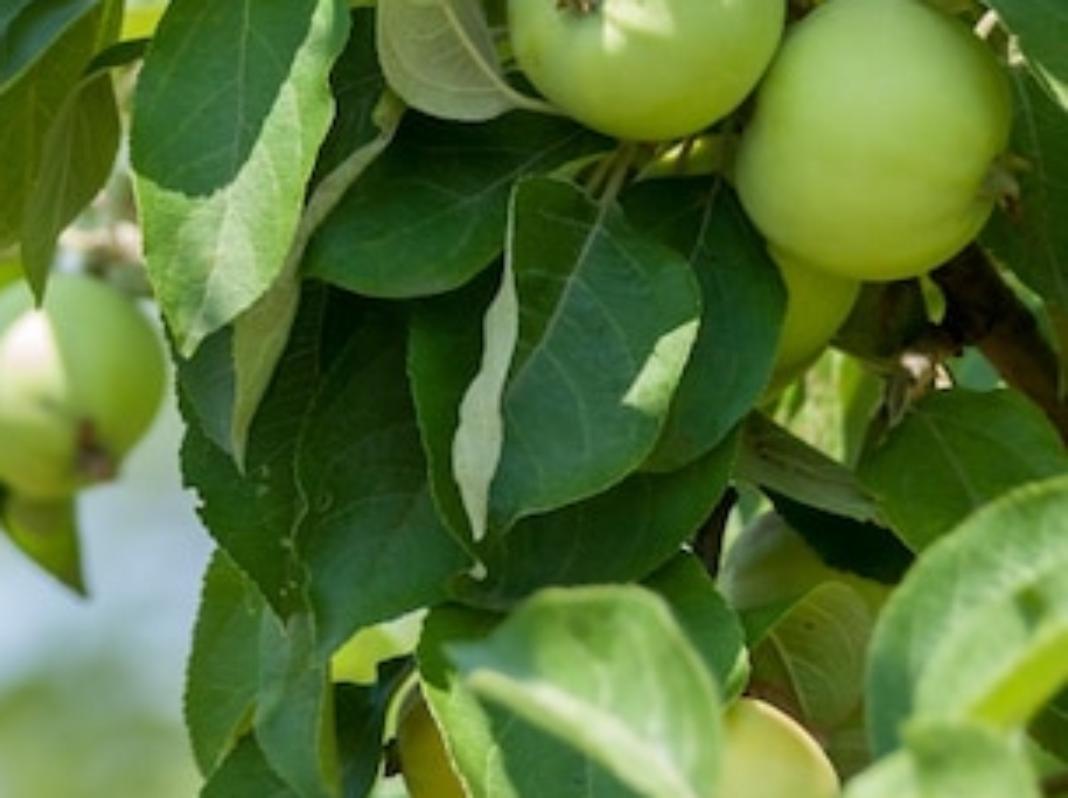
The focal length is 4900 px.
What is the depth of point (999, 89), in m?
0.822
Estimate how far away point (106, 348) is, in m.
1.137
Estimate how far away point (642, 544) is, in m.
0.802
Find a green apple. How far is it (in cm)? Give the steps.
Position in the image: (873, 138)
Edge pixels: (821, 267), (929, 5)
Apparent size = √((929 − 821)² + (267 − 5)²) = 283 px
Real size ≈ 4.7 cm
Depth = focal length × real size ÷ apparent size = 4900 × 4.7 ÷ 283 = 81.4 cm
